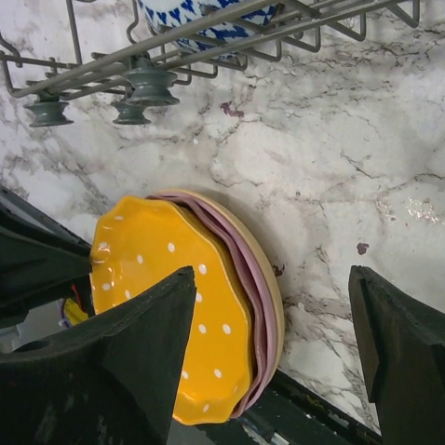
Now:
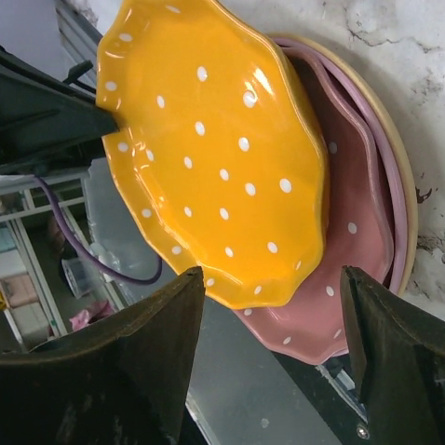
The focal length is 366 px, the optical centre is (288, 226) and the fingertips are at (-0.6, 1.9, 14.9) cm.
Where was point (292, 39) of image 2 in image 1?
[177, 192]
